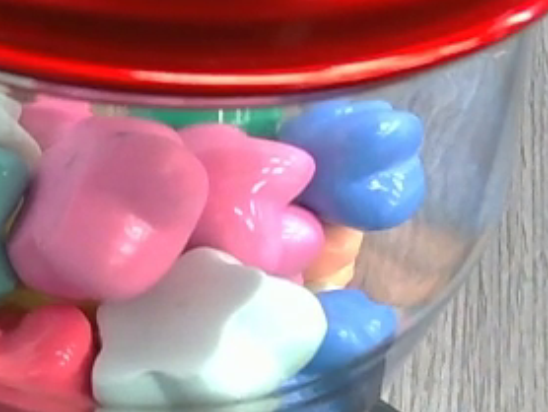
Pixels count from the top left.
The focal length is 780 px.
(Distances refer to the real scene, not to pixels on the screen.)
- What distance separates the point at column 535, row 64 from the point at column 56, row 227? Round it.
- 0.20 meters
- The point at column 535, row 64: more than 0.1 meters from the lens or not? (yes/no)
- yes
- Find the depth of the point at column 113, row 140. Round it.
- 0.06 meters
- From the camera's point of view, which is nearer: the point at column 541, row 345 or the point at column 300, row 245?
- the point at column 300, row 245
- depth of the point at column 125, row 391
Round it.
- 0.07 meters
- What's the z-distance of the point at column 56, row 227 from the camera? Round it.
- 0.07 meters
